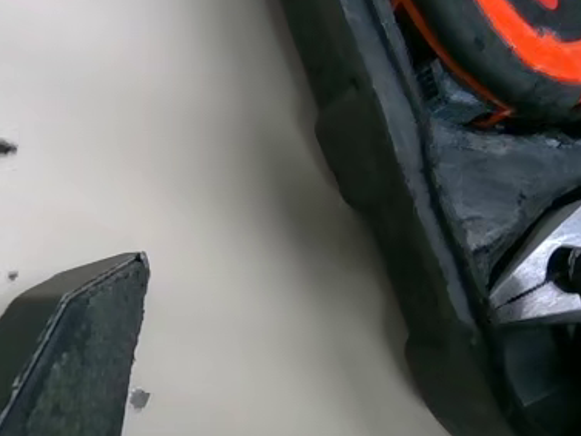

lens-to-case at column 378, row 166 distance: 10.6 cm
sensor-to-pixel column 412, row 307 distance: 11.0 cm
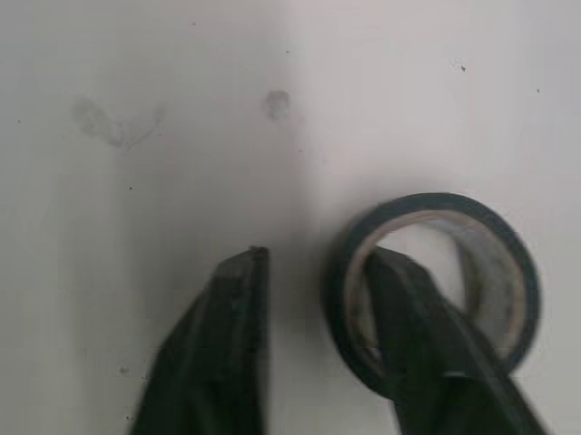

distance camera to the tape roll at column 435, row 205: 8.9 cm
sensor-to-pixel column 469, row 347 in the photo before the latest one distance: 10.0 cm
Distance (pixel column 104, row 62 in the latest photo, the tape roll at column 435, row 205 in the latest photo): 9.8 cm
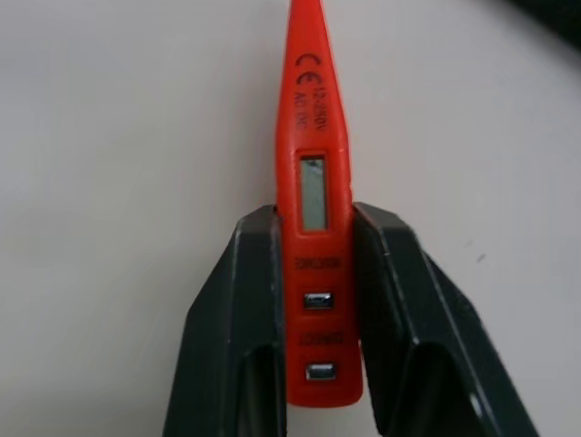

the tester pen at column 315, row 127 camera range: 8.9 cm
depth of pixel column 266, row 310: 6.1 cm
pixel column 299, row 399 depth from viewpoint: 8.1 cm
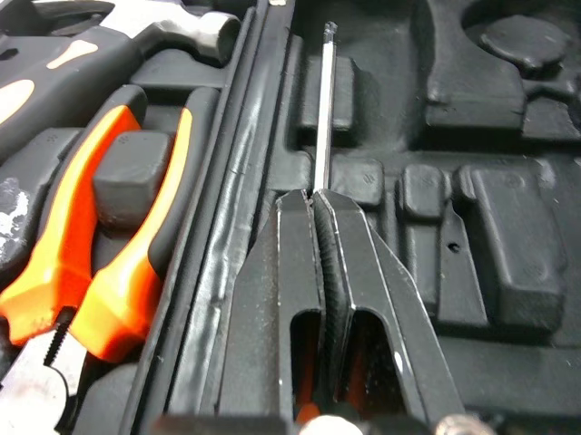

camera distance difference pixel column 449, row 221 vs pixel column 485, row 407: 2.4 cm
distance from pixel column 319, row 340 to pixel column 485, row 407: 5.5 cm
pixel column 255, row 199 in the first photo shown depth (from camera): 11.4 cm
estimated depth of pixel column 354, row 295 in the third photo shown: 8.2 cm
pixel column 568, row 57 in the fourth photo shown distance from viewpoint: 14.0 cm
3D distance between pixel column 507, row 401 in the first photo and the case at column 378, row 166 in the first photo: 4.6 cm
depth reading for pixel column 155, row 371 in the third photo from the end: 6.0 cm
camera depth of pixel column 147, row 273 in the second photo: 9.5 cm
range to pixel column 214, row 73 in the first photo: 11.8 cm
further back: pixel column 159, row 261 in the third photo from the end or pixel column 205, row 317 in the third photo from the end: pixel column 159, row 261 in the third photo from the end
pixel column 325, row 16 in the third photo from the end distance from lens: 10.2 cm
